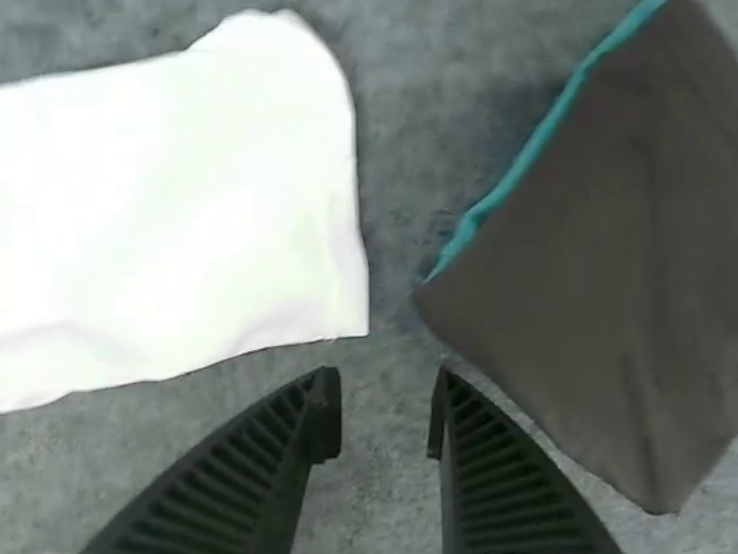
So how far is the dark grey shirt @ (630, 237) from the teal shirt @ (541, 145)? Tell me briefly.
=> Around 2.2 in, point to point.
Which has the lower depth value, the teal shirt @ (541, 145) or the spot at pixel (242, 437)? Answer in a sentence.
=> I'd say the spot at pixel (242, 437).
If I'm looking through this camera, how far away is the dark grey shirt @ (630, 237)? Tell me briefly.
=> Approximately 9.9 in.
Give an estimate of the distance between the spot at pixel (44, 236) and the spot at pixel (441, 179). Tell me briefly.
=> Roughly 6.8 in in a straight line.
